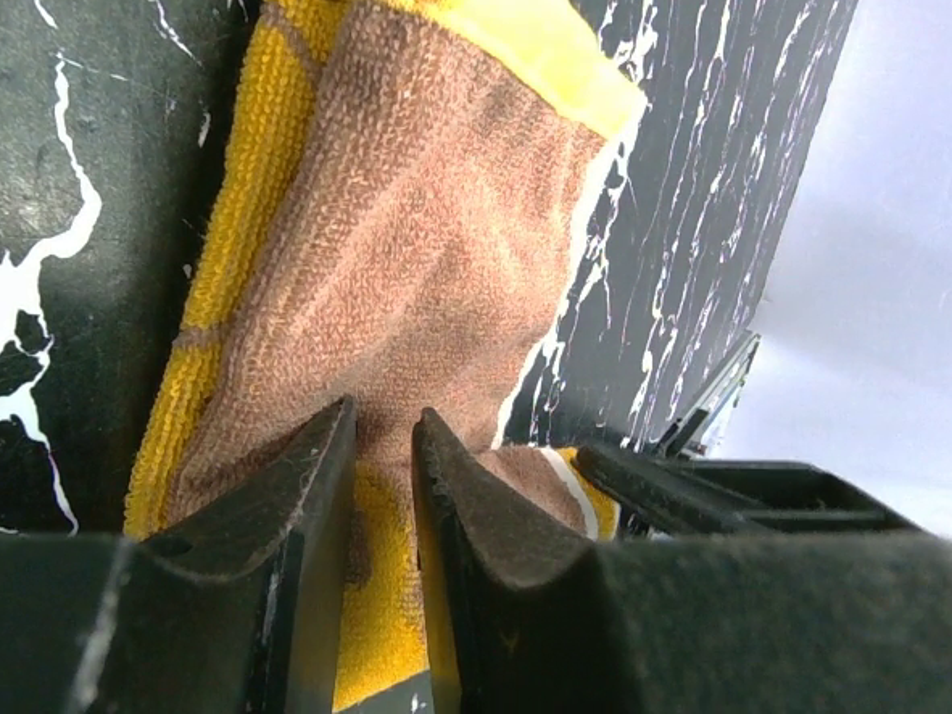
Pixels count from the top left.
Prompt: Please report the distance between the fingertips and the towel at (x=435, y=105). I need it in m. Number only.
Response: 0.070

